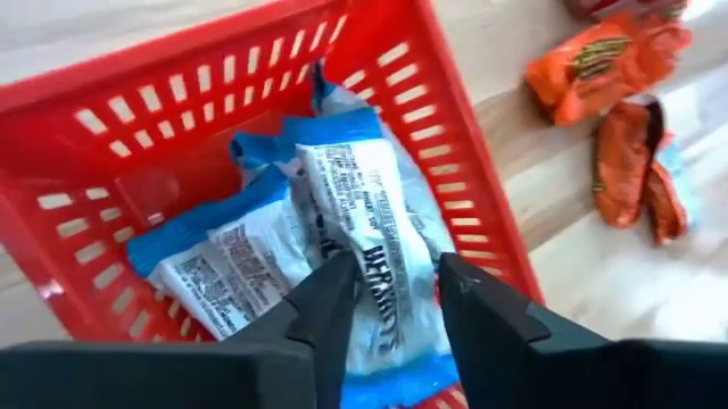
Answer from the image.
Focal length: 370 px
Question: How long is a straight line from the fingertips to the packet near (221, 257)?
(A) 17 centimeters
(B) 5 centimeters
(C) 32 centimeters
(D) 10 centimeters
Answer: B

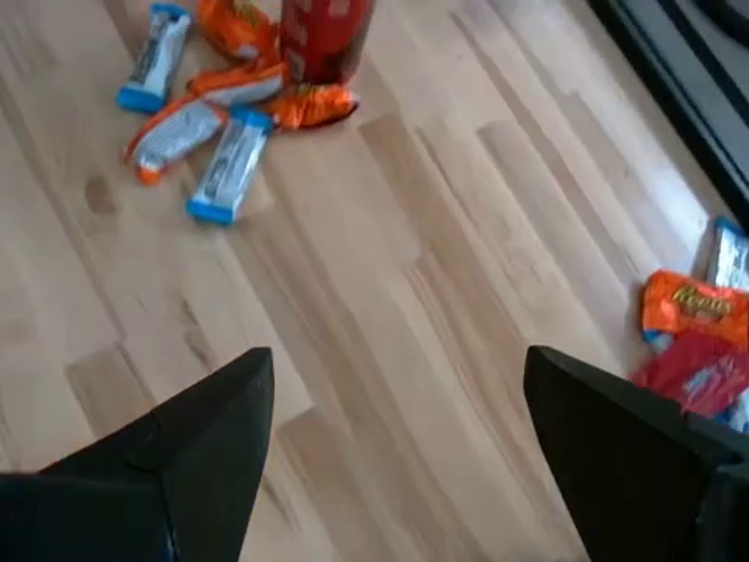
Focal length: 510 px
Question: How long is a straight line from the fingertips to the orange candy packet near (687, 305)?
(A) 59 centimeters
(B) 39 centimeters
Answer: B

